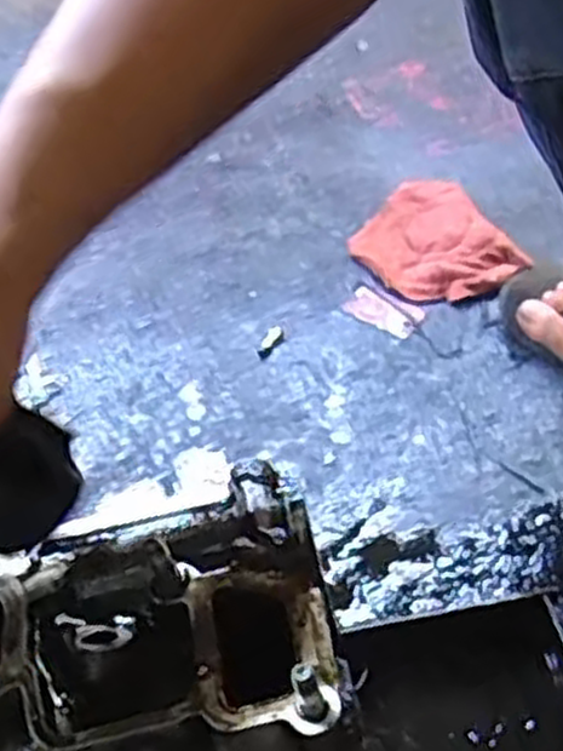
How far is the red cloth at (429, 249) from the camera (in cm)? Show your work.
Edge pixels: (395, 188), (497, 291)
Actual span ≈ 13.8 cm
Span in the image = √((497 − 395)² + (291 − 188)²) = 145 px
Focal length ≈ 950 px
Distance from the camera = focal length × actual span / span in the image = 950 × 13.8 / 145 = 90.4 cm
